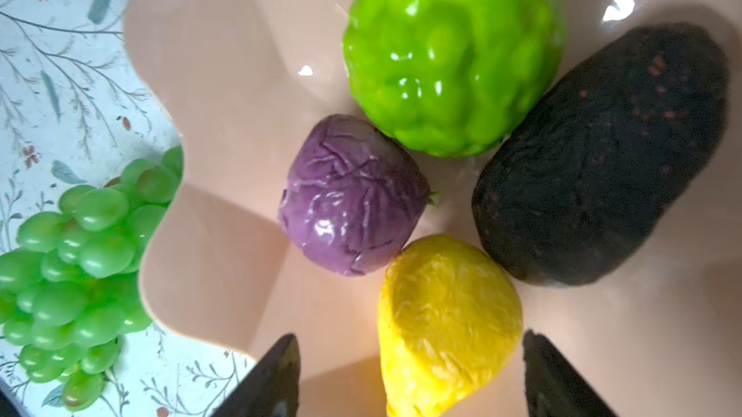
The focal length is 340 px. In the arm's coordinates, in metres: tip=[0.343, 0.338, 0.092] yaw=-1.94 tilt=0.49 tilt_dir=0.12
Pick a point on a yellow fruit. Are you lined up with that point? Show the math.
Yellow fruit: at (450, 316)
Going straight down, the gripper lands at: (422, 328)
Gap right in the picture ~ 0.008 m
Gap up in the picture ~ 0.004 m
Picture right, in the arm's axes = (cos(yaw), sin(yaw)) = (cos(-1.94), sin(-1.94)) = (-0.361, -0.933)
Picture up, in the arm's axes = (-sin(yaw), cos(yaw)) = (0.933, -0.361)
Move = gap right * picture right + gap up * picture up = 0.008 * (-0.361, -0.933) + 0.004 * (0.933, -0.361) = (0.001, -0.009) m
New position = tip + move = (0.343, 0.338) + (0.001, -0.009) = (0.344, 0.329) m
Distance to move = sqrt(0.001**2 + (-0.009)**2) = 0.009 m
Lined up (within 0.02 m)? 0.009 < 0.02, so yes
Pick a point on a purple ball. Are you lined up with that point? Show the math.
Purple ball: at (355, 195)
Going straight down, the gripper lands at: (422, 328)
Gap right in the picture ~ -0.021 m
Gap up in the picture ~ 0.039 m
Picture right, in the arm's axes = (cos(yaw), sin(yaw)) = (cos(-1.94), sin(-1.94)) = (-0.361, -0.933)
Picture up, in the arm's axes = (-sin(yaw), cos(yaw)) = (0.933, -0.361)
Move = gap right * picture right + gap up * picture up = -0.021 * (-0.361, -0.933) + 0.039 * (0.933, -0.361) = (0.044, 0.006) m
New position = tip + move = (0.343, 0.338) + (0.044, 0.006) = (0.387, 0.344) m
Distance to move = sqrt(0.044**2 + 0.006**2) = 0.044 m
Lined up (within 0.02 m)? 0.044 >= 0.02, so no
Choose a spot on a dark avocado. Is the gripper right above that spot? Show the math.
Dark avocado: at (603, 155)
Going straight down, the gripper lands at: (422, 328)
Gap right in the picture ~ 0.051 m
Gap up in the picture ~ 0.051 m
Picture right, in the arm's axes = (cos(yaw), sin(yaw)) = (cos(-1.94), sin(-1.94)) = (-0.361, -0.933)
Picture up, in the arm's axes = (-sin(yaw), cos(yaw)) = (0.933, -0.361)
Move = gap right * picture right + gap up * picture up = 0.051 * (-0.361, -0.933) + 0.051 * (0.933, -0.361) = (0.029, -0.066) m
New position = tip + move = (0.343, 0.338) + (0.029, -0.066) = (0.372, 0.272) m
Distance to move = sqrt(0.029**2 + (-0.066)**2) = 0.072 m
Lined up (within 0.02 m)? 0.072 >= 0.02, so no
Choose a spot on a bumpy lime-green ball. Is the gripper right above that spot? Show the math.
Bumpy lime-green ball: at (454, 36)
Going straight down, the gripper lands at: (422, 328)
Gap right in the picture ~ 0.011 m
Gap up in the picture ~ 0.078 m
Picture right, in the arm's axes = (cos(yaw), sin(yaw)) = (cos(-1.94), sin(-1.94)) = (-0.361, -0.933)
Picture up, in the arm's axes = (-sin(yaw), cos(yaw)) = (0.933, -0.361)
Move = gap right * picture right + gap up * picture up = 0.011 * (-0.361, -0.933) + 0.078 * (0.933, -0.361) = (0.069, -0.038) m
New position = tip + move = (0.343, 0.338) + (0.069, -0.038) = (0.412, 0.300) m
Distance to move = sqrt(0.069**2 + (-0.038)**2) = 0.079 m
Lined up (within 0.02 m)? 0.079 >= 0.02, so no
